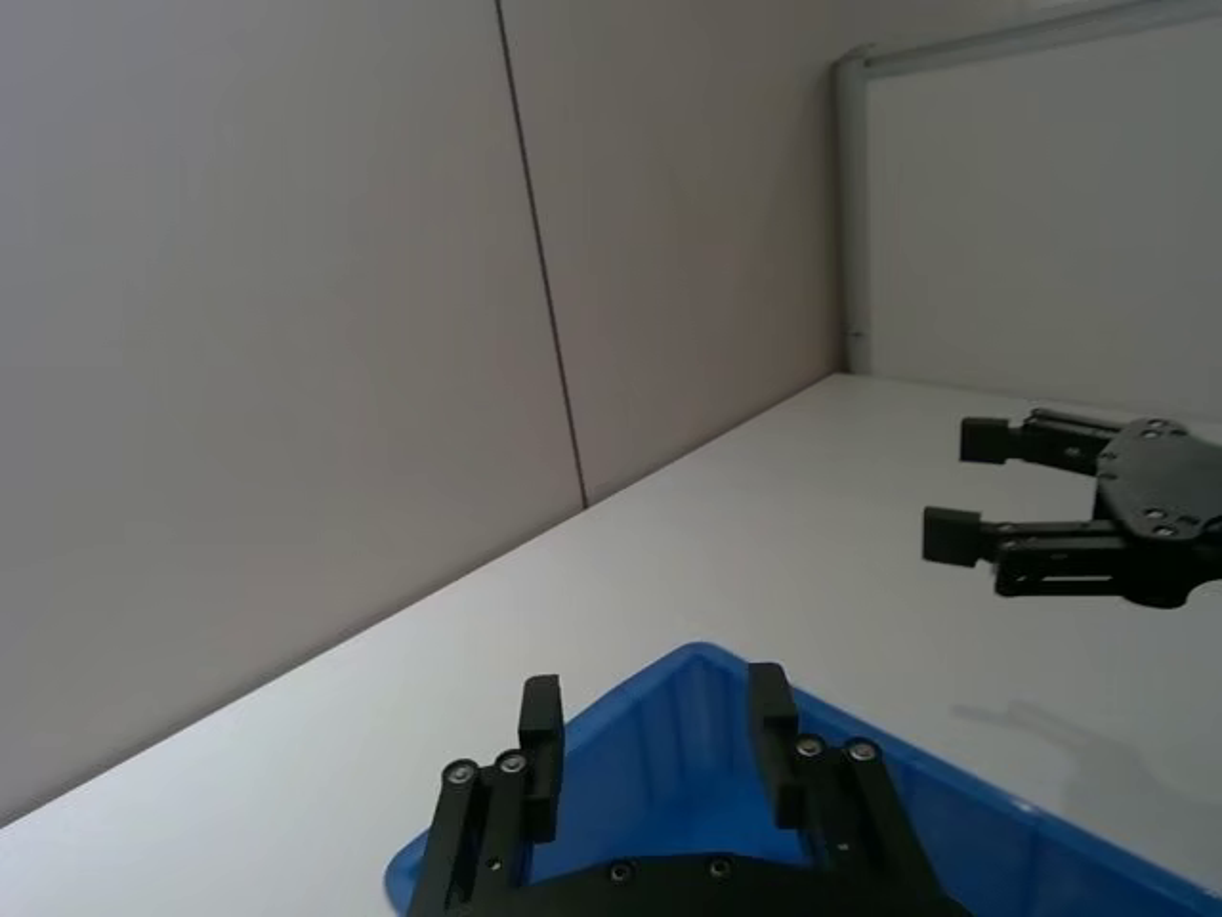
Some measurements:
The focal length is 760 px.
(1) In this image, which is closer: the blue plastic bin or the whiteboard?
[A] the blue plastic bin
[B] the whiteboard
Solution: A
